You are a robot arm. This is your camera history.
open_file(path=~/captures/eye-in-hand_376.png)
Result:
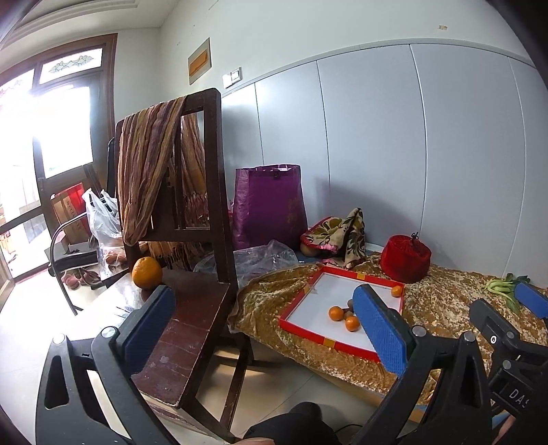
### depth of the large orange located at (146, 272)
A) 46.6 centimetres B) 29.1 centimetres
A

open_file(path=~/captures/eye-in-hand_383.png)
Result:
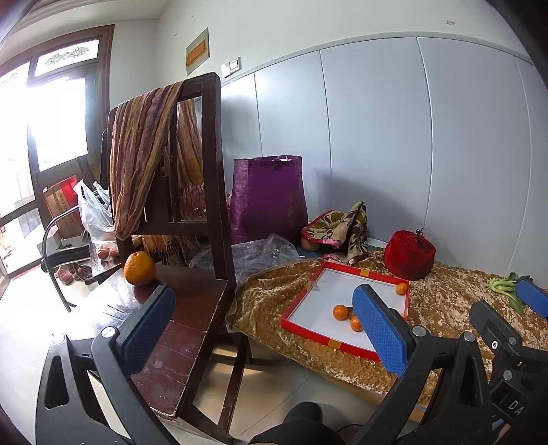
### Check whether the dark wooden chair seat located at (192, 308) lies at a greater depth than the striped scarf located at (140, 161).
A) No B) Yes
A

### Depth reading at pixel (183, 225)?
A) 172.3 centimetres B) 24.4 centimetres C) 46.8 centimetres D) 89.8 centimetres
C

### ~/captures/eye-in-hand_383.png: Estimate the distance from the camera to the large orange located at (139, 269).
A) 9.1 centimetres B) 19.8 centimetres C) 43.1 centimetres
C

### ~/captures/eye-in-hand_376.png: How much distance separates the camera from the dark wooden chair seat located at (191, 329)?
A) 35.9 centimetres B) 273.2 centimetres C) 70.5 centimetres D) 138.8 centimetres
A

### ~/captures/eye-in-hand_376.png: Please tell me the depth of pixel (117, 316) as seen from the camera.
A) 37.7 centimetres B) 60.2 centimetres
A

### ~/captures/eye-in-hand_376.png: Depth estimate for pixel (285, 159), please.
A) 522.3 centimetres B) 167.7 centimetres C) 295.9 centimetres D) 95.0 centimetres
D

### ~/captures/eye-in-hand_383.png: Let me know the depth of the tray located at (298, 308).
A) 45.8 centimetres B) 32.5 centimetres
A

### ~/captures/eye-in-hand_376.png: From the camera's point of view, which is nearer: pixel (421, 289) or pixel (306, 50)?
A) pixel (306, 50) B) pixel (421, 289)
B

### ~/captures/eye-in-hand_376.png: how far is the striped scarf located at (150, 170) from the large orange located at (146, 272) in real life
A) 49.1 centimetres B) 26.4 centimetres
B

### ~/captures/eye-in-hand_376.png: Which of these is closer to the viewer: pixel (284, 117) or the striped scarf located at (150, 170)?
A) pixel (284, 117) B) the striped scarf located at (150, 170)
B

